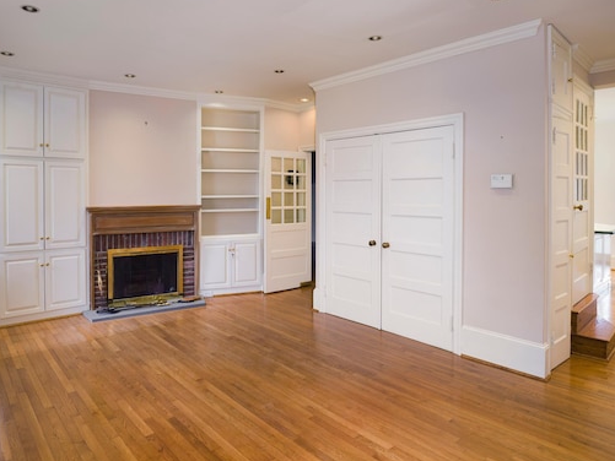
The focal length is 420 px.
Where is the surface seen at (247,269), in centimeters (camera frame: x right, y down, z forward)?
(-89, 56, 611)

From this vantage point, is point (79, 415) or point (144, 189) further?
point (144, 189)

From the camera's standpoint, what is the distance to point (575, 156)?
13.0 ft

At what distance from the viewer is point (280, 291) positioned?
6.22 m

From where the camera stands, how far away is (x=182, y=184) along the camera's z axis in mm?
5666

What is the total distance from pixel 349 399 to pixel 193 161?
3929 millimetres

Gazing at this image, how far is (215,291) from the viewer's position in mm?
5889

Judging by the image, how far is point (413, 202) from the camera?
13.8 feet

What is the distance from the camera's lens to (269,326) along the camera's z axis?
464 centimetres

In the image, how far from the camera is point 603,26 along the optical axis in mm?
3380

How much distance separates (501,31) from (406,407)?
3.01 m

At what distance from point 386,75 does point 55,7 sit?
3.03m

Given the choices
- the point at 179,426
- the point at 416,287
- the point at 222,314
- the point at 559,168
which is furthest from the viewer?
the point at 222,314

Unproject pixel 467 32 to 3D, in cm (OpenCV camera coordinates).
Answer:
(132, -165, 349)

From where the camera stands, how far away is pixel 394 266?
4.42m

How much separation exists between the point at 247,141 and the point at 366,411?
14.7ft

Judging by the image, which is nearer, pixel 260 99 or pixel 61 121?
pixel 61 121

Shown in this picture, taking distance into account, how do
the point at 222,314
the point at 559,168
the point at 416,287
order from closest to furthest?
the point at 559,168
the point at 416,287
the point at 222,314

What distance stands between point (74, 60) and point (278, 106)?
2.85 meters

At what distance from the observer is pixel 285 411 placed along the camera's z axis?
9.43ft

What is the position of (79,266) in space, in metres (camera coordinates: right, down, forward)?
(-2.77, 0.44, 4.94)

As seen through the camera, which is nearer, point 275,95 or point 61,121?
point 61,121

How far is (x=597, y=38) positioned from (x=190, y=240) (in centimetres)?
489
